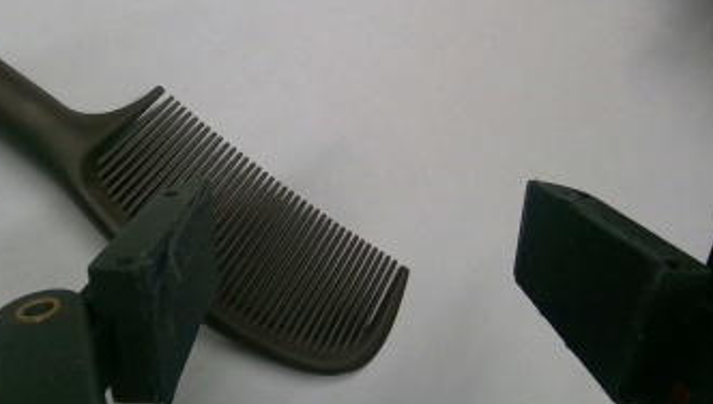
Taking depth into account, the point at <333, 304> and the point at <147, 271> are 88 mm apart.
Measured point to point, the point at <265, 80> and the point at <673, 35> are 280 mm apart.
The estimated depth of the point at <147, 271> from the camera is 65 mm.
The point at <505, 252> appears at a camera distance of 185 mm.
